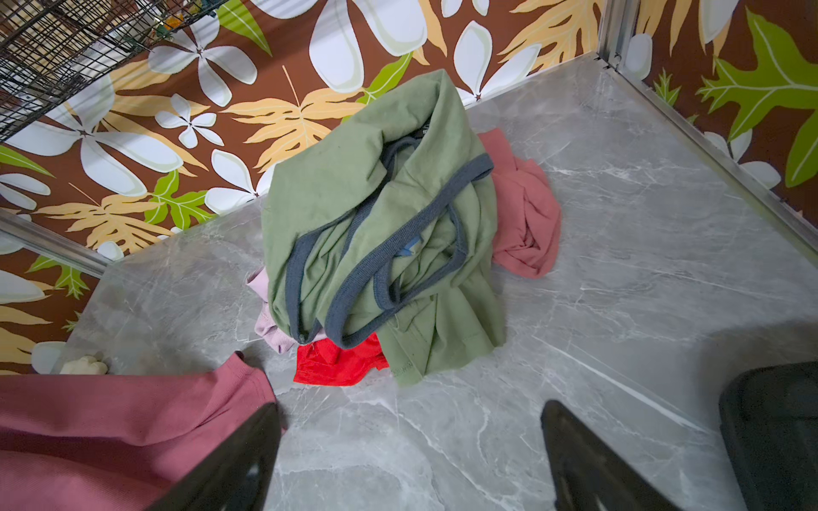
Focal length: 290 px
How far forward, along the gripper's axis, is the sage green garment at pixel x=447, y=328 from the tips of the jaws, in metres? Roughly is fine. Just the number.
0.16
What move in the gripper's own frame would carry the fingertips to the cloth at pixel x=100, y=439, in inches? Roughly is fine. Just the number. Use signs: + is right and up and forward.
(-13, -9, 5)
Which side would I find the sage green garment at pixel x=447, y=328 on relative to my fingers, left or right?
right
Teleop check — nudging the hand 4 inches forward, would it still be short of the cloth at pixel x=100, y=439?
yes
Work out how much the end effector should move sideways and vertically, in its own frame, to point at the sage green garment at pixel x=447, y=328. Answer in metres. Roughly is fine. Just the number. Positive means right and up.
(0.04, -0.10)
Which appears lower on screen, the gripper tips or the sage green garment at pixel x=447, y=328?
the gripper tips
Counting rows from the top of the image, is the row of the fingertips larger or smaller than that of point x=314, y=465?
smaller
